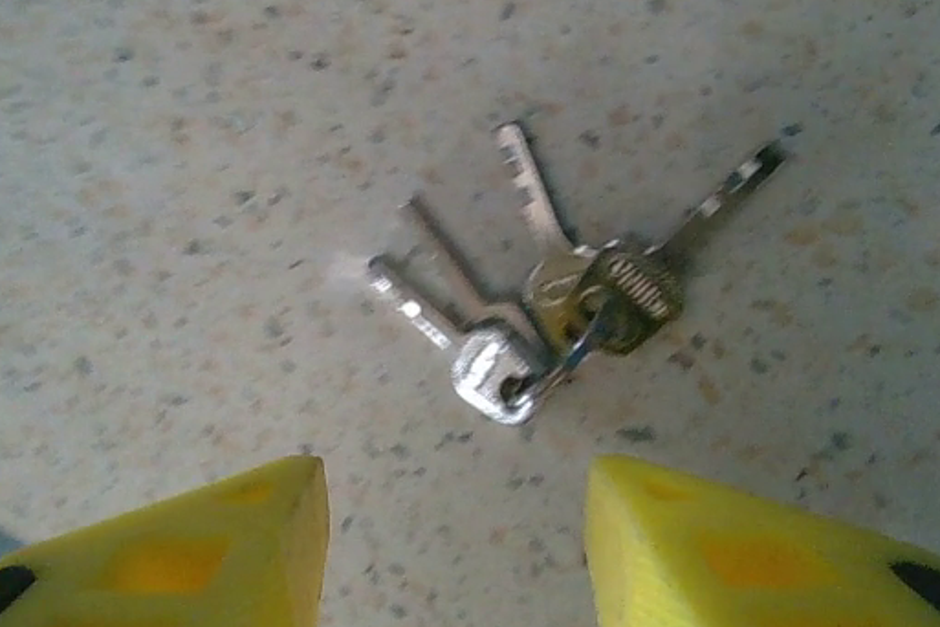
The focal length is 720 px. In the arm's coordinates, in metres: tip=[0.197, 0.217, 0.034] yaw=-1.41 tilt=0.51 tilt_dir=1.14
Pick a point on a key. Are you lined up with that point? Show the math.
Key: pixel (497, 363)
Going straight down, the gripper lands at: (517, 416)
Error right in the image ≈ -0.004 m
Error up in the image ≈ 0.009 m
Image right, in the arm's axes = (cos(yaw), sin(yaw)) = (cos(-1.41), sin(-1.41)) = (0.160, -0.987)
Image up, in the arm's axes = (-sin(yaw), cos(yaw)) = (0.987, 0.160)
Move = error right × image right + error up × image up = -0.004 × (0.160, -0.987) + 0.009 × (0.987, 0.160) = (0.008, 0.005) m
Goal = tip + move = (0.197, 0.217) + (0.008, 0.005) = (0.205, 0.222) m
Length of the move = √(0.008² + 0.005²) = 0.009 m
Lined up (within 0.02 m)? 0.009 < 0.02, so yes
